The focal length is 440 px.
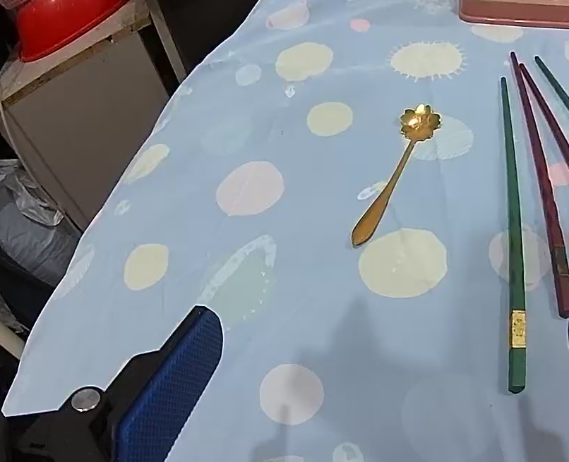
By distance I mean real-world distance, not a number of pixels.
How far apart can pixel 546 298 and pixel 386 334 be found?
0.08m

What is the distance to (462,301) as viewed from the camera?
0.658 feet

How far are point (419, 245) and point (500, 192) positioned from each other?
0.06m

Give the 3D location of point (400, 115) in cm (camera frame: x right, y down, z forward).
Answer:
(8.2, -8.3, 29.6)

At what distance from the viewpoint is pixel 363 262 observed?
232mm

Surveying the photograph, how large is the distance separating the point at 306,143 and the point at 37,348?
0.24 meters

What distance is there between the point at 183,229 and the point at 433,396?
0.594 ft

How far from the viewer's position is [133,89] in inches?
27.49

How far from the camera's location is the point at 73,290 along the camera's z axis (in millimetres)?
274

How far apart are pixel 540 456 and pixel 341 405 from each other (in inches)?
3.59

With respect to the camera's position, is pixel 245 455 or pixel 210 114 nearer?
pixel 245 455

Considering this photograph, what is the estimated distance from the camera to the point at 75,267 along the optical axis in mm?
287

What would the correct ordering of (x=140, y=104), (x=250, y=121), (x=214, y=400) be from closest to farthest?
(x=214, y=400), (x=250, y=121), (x=140, y=104)

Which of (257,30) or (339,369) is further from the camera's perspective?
(257,30)

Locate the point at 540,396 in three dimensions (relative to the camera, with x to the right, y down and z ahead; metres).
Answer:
(0.108, 0.078, 0.160)

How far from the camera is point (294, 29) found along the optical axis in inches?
15.98

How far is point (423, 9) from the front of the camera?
382 millimetres

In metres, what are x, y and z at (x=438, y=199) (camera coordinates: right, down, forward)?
(0.090, -0.018, 0.244)

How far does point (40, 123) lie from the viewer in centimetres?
68.3

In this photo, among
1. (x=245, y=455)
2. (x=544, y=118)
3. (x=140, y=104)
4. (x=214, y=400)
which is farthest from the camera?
(x=140, y=104)

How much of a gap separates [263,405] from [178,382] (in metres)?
0.11

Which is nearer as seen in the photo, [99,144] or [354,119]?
[354,119]

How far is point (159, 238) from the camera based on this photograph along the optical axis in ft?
0.92
